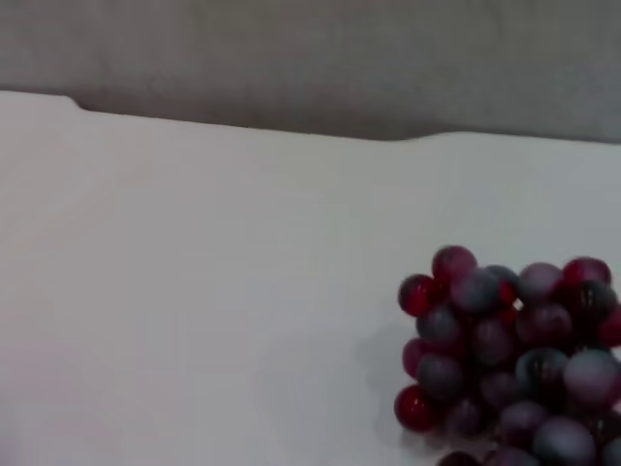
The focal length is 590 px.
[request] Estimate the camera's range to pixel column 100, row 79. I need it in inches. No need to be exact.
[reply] 23 in
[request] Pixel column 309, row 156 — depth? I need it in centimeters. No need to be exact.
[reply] 45 cm
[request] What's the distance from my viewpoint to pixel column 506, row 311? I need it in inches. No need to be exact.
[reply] 9 in
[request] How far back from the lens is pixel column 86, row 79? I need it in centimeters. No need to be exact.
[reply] 59 cm
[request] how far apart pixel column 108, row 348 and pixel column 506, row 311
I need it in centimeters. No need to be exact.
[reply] 21 cm
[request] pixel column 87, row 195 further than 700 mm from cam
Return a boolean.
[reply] false
